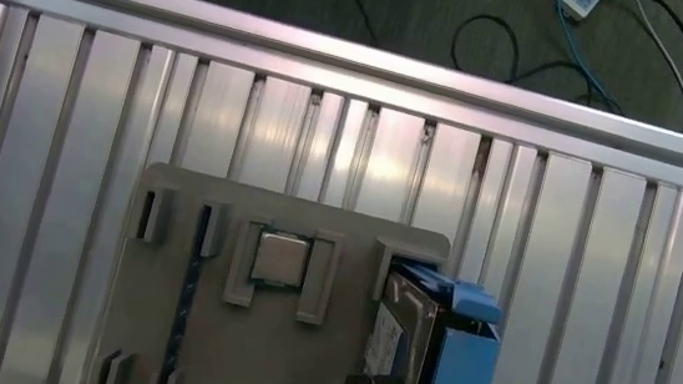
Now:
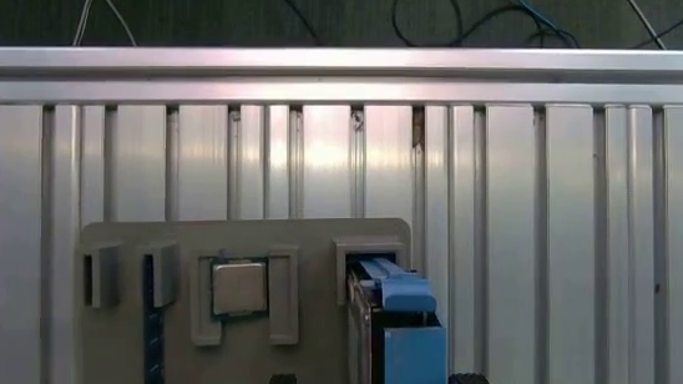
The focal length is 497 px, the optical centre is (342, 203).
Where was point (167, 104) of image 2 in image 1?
[257, 72]
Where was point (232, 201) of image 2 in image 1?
[292, 178]
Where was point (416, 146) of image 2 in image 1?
[475, 173]
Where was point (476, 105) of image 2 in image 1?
[541, 150]
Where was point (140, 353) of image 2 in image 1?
[171, 295]
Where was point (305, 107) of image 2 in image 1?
[383, 110]
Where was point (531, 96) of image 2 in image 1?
[593, 156]
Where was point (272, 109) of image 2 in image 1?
[352, 102]
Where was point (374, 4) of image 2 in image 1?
[438, 26]
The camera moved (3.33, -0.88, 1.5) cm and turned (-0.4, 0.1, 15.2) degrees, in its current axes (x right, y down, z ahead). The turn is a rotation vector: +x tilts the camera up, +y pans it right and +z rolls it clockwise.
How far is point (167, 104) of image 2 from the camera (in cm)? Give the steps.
Same point in image 1: (257, 72)
Lens distortion: small
With the camera's turn undone = (257, 72) rotated by (0.4, -0.1, -15.2) degrees = (224, 95)
Parallax in x = 224 - 167 = 57 px
Pixels from centre = 224 - 342 = -118 px
Depth = (focal length * move right - pixels from centre * move ahead) / parallax = (497 * 3.33 - (-118) * 1.5) / 57 = (1655.01 - (-177)) / 57 = 1832.01 / 57 = 32.1 cm
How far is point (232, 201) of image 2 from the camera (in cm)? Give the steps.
Same point in image 1: (292, 178)
Lens distortion: small
With the camera's turn undone = (292, 178) rotated by (0.4, -0.1, -15.2) degrees = (286, 189)
Parallax in x = 286 - 232 = 54 px
Pixels from centre = 286 - 342 = -56 px
Depth = (focal length * move right - pixels from centre * move ahead) / parallax = (497 * 3.33 - (-56) * 1.5) / 54 = (1655.01 - (-84)) / 54 = 1739.01 / 54 = 32.2 cm
